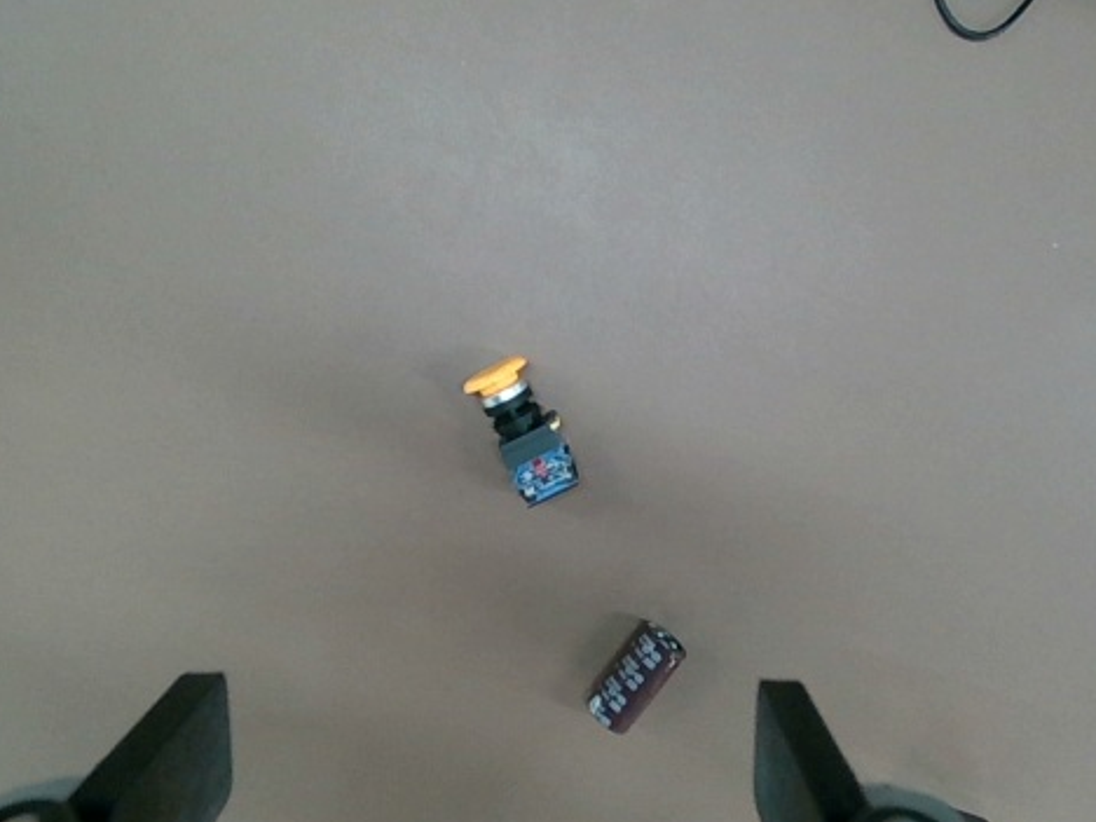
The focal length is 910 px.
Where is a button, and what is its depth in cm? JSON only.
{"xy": [521, 420], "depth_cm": 50.9}
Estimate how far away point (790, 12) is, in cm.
51.3
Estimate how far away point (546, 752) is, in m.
0.553
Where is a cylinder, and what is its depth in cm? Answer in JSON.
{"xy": [638, 677], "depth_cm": 52.4}
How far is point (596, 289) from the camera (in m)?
0.527
